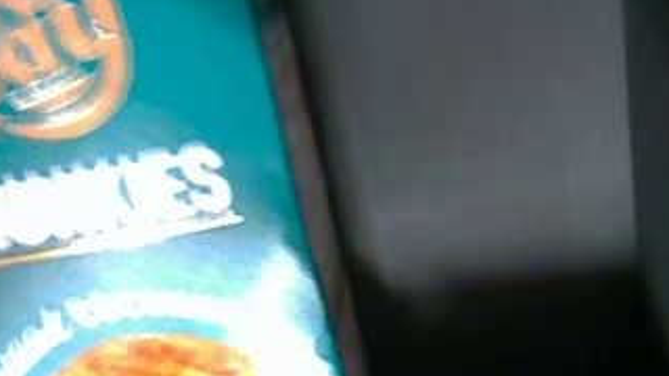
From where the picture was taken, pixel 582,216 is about 174 mm away.
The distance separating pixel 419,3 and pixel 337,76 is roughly 26 mm.
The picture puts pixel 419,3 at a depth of 157 mm.
